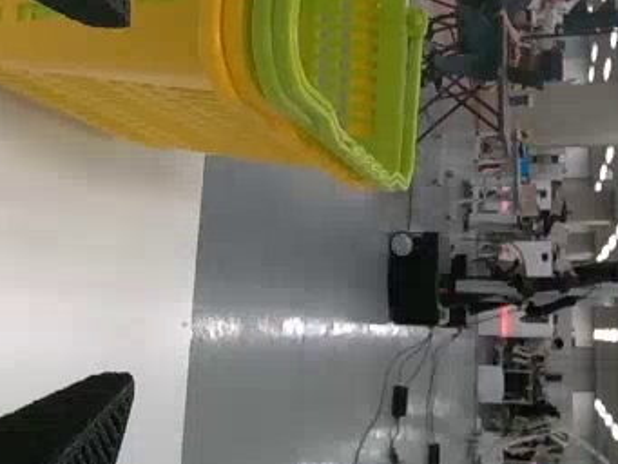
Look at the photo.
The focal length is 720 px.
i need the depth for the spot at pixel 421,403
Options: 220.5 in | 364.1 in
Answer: 220.5 in
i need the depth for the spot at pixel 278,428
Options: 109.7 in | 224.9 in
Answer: 109.7 in
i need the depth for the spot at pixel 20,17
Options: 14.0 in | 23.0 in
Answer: 14.0 in
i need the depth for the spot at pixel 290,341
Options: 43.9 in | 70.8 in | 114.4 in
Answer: 114.4 in
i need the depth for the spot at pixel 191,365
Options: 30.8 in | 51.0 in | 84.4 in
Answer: 84.4 in
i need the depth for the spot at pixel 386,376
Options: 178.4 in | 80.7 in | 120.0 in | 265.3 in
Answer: 178.4 in
